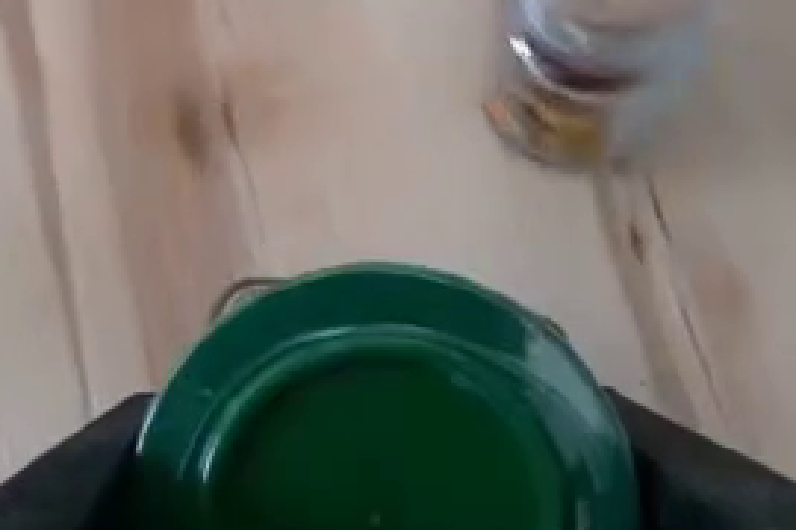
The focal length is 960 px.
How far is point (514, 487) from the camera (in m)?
0.080
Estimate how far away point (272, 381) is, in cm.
8.2
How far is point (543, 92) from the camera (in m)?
0.211
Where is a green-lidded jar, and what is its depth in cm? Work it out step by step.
Pixel: (390, 472)
Edges: (140, 522), (635, 522)
Apparent size = 635 − 140 = 495 px
Real size ≈ 4.2 cm
Depth = focal length × real size ÷ apparent size = 960 × 4.2 ÷ 495 = 8.1 cm
